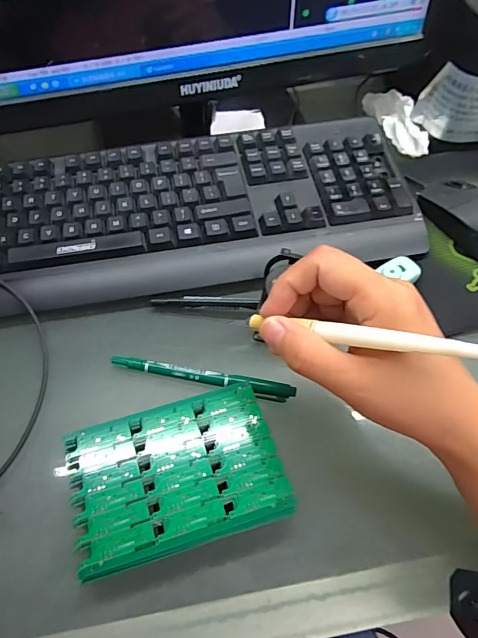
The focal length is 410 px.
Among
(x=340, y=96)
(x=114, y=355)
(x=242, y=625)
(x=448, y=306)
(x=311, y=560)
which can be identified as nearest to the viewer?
(x=242, y=625)

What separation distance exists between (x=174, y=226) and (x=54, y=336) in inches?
5.36

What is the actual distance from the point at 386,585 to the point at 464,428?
11.7 centimetres

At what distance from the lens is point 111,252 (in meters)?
0.346

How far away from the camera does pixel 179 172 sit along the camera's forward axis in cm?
39.0

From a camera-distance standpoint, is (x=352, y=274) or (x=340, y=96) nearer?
(x=352, y=274)

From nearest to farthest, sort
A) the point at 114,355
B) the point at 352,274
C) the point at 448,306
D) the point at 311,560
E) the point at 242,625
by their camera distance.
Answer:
the point at 352,274
the point at 242,625
the point at 311,560
the point at 114,355
the point at 448,306

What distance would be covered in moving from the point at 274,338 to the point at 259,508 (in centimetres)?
10.5

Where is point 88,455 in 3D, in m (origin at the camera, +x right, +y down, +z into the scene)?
(-0.098, 0.088, 0.251)

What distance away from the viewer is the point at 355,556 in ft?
0.833

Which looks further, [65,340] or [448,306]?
[448,306]

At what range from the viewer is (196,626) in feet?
0.731

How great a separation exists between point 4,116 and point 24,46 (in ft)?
0.989

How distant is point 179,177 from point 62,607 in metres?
0.343

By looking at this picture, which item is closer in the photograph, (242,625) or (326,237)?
(242,625)

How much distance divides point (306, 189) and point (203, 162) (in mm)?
97

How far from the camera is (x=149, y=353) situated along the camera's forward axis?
0.321 meters

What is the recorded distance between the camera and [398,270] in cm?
35.7

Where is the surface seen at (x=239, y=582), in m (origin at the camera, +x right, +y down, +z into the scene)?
(0.000, 0.161, 0.237)

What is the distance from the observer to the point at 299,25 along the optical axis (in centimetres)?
40.0

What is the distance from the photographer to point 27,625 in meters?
0.216

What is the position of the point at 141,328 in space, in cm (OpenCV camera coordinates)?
(-8.1, 0.9, 33.5)

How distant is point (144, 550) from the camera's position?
0.220 meters
